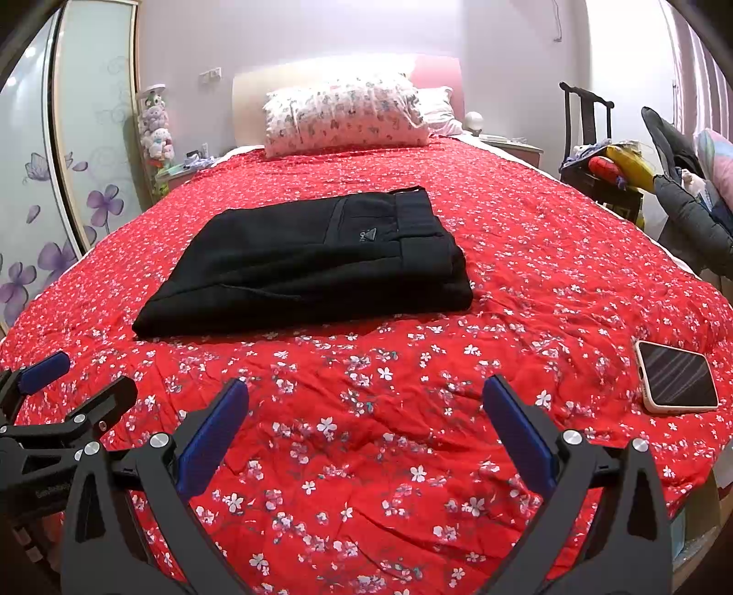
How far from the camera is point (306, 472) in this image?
0.429 feet

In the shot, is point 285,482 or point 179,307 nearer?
point 285,482

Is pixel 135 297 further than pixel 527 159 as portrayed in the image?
No

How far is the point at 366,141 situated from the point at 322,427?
3.679 ft

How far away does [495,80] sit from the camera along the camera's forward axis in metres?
1.377

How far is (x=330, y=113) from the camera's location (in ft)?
3.121

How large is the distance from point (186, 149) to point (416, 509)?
7.689ft

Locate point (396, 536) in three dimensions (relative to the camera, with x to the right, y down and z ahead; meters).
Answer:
(0.014, 0.112, 0.096)

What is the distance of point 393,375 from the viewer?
6.64 inches

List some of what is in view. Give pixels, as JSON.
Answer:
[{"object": "phone", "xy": [676, 377]}]

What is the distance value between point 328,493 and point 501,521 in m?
0.090

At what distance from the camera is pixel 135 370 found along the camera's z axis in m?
0.168

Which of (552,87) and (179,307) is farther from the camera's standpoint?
(552,87)

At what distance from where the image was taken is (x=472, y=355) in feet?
0.580

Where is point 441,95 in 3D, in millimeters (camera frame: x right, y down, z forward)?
(455, -1220, 1350)

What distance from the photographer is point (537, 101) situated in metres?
1.411

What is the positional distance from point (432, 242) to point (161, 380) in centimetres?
24.6

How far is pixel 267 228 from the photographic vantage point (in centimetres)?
30.4
